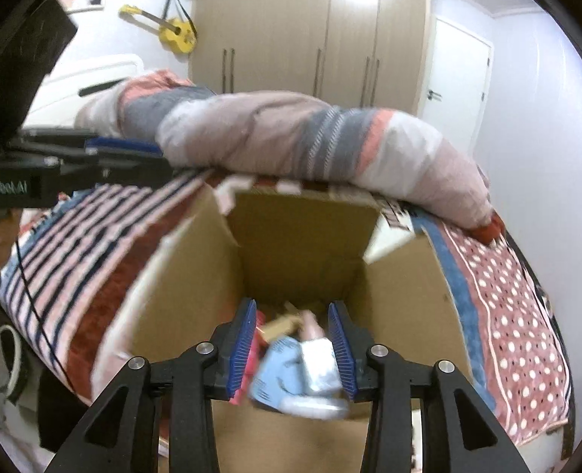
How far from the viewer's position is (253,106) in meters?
0.544

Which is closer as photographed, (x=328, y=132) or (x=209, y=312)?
(x=209, y=312)

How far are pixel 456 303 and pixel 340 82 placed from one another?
1.947m

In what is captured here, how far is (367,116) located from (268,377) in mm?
557

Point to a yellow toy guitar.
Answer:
(172, 31)

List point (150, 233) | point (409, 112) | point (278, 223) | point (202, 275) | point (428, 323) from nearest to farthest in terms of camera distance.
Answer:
point (428, 323) < point (202, 275) < point (278, 223) < point (150, 233) < point (409, 112)

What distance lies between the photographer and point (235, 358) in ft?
0.240

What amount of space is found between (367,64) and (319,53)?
1.326 feet

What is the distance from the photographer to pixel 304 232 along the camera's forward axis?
0.210 metres

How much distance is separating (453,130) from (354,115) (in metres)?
2.466

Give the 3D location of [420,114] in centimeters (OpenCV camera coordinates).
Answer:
(130.7, -125.0, 185.7)

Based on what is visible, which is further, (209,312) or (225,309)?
(225,309)

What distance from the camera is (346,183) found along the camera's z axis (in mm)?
608

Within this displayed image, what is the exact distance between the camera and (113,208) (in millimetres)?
488

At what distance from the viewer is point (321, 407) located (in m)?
0.165

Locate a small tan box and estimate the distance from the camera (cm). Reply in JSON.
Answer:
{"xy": [280, 323], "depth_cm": 23.8}

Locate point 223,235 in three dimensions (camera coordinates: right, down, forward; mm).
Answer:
(-62, -1, 208)

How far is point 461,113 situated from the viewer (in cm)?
183.8

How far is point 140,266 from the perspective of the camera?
0.340 m
